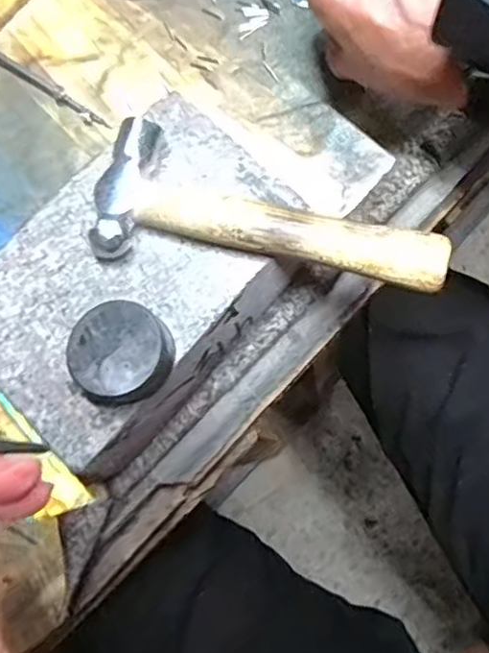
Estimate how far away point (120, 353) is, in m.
0.249
